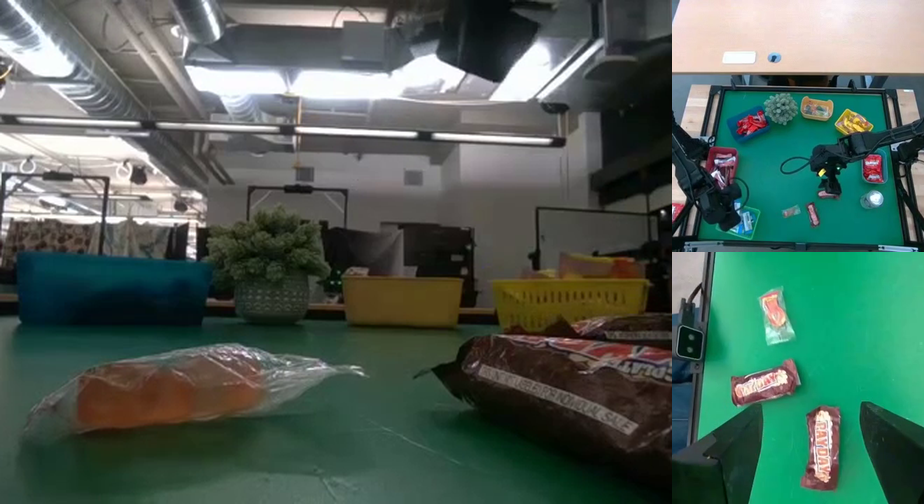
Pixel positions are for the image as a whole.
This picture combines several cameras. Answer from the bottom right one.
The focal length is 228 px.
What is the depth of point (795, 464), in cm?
28.4
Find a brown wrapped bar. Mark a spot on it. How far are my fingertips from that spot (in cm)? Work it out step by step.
Where the fingertips would meet: pixel (809, 416), depth ~ 10.9 cm
Brown wrapped bar: pixel (820, 448), depth ~ 24.6 cm
Forward = object depth - fingertip depth = 24.6 - 10.9 = 13.7 cm
Right of the fingertips ~ 2.5 cm
Down from the fingertips ~ 5.8 cm
Distance = sqrt(forward**2 + right**2 + down**2) = sqrt(13.7**2 + 2.5**2 + 5.8**2) = 15.1 cm
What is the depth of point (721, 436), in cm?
7.0
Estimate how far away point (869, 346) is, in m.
0.262
